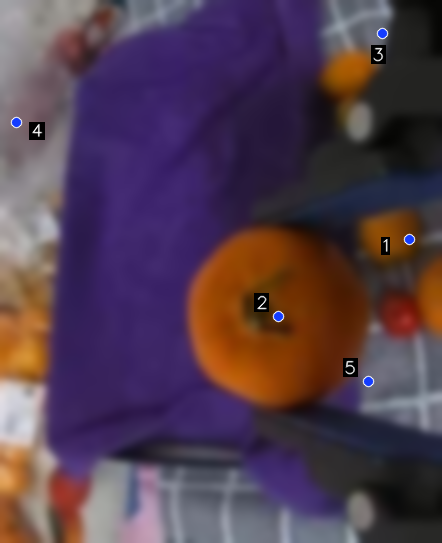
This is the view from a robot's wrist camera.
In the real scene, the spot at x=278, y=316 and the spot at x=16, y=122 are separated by 36 cm, point to point.
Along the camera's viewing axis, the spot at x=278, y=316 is 10 cm out.
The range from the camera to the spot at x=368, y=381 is 26 cm.
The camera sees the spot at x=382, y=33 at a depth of 30 cm.
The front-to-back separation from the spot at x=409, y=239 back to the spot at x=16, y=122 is 14 cm.
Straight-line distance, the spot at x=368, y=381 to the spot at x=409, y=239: 8 cm.
